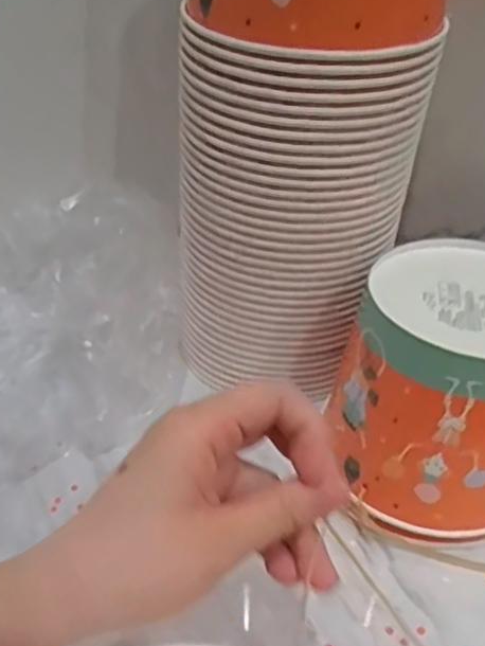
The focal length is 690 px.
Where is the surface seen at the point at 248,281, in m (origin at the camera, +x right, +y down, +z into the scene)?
(0.003, -0.030, 0.514)

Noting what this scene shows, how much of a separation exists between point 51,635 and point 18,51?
0.43 m

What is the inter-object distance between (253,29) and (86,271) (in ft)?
0.65

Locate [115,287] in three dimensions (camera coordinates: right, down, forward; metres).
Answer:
(-0.091, -0.025, 0.488)

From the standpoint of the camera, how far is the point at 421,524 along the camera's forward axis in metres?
0.46

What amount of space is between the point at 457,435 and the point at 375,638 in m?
0.13

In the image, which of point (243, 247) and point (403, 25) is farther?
point (243, 247)

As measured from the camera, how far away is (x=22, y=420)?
508 millimetres

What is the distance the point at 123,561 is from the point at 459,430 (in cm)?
23.6

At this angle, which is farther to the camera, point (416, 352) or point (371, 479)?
point (371, 479)

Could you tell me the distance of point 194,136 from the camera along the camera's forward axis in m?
0.47

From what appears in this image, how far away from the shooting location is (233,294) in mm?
517

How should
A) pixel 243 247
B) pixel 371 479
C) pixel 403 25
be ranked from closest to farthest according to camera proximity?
pixel 403 25 → pixel 371 479 → pixel 243 247

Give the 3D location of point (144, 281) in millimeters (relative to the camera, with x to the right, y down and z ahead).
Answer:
(-72, -29, 496)

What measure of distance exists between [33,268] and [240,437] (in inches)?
14.22

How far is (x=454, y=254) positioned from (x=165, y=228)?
198mm

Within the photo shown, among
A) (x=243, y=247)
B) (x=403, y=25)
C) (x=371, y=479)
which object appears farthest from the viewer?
(x=243, y=247)

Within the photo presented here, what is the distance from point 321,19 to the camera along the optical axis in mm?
386

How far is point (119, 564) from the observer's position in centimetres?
25.3

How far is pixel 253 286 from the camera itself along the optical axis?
1.694 ft

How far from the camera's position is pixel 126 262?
48.6cm

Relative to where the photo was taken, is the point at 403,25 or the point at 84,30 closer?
the point at 403,25

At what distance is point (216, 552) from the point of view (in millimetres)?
260
